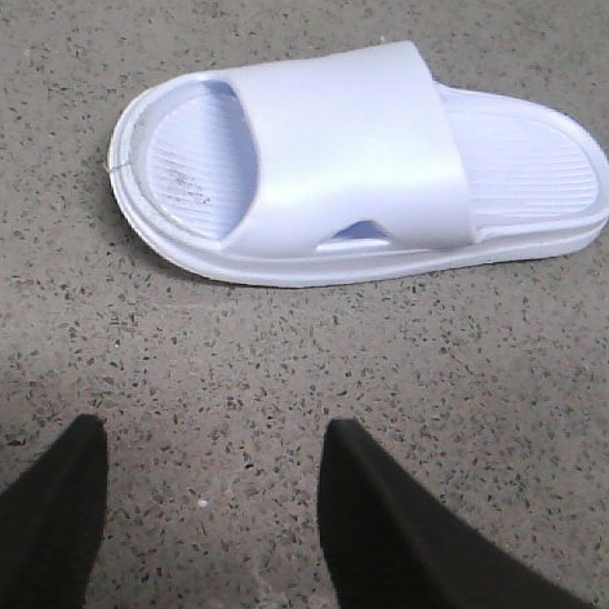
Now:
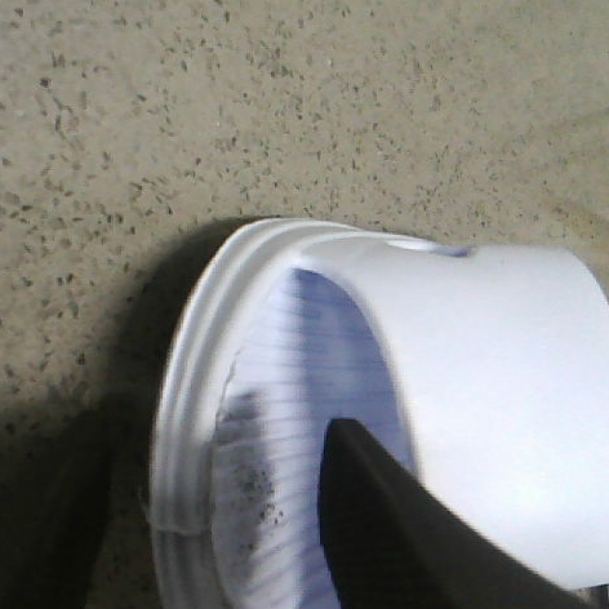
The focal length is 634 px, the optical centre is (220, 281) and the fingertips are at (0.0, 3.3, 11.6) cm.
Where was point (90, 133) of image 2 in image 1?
[94, 56]
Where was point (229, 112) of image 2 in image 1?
[182, 38]
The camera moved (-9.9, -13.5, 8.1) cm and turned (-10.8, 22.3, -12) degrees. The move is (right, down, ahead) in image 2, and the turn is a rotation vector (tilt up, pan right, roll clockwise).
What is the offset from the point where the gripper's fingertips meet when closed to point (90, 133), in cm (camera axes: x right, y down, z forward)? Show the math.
Same point in image 1: (94, 56)
Lens distortion: small
With the camera's turn undone = (94, 56) rotated by (10.8, -22.3, 12) degrees = (-146, -203)
Disparity in y = -203 − 133 = -336 px
Pixels from centre = -203 − 281 = -484 px
Depth = (focal length × move down − pixels from centre × move ahead) ÷ disparity = (634 × (-13.5) − (-484) × 8.1) ÷ (-336) = (-8559 − (-3920.4)) ÷ (-336) = -4638.6 ÷ (-336) = 13.8 cm
Right of the camera = (x − centre x) × depth ÷ focal length = (90 − 220) × 13.8 ÷ 634 = -2.8 cm
Down from the camera = (y − centre y) × depth ÷ focal length = (133 − 281) × 13.8 ÷ 634 = -3.2 cm
From the fingertips = (right, down, depth) − fingertips = (-2.8, -3.2, 13.8) − (0.0, 3.3, 11.6) = (-2.8, -6.5, 2.2) cm
Between the fingers? no
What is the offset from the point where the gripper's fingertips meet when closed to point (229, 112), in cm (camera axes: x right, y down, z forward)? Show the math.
Same point in image 1: (182, 38)
Lens distortion: small
With the camera's turn undone = (182, 38) rotated by (10.8, -22.3, 12) degrees = (-23, -177)
Disparity in y = -177 − 112 = -289 px
Pixels from centre = -177 − 281 = -458 px
Depth = (focal length × move down − pixels from centre × move ahead) ÷ disparity = (634 × (-13.5) − (-458) × 8.1) ÷ (-289) = (-8559 − (-3709.8)) ÷ (-289) = -4849.2 ÷ (-289) = 16.8 cm
Right of the camera = (x − centre x) × depth ÷ focal length = (229 − 220) × 16.8 ÷ 634 = 0.2 cm
Down from the camera = (y − centre y) × depth ÷ focal length = (112 − 281) × 16.8 ÷ 634 = -4.5 cm
From the fingertips = (right, down, depth) − fingertips = (0.2, -4.5, 16.8) − (0.0, 3.3, 11.6) = (0.2, -7.8, 5.2) cm
Between the fingers? no
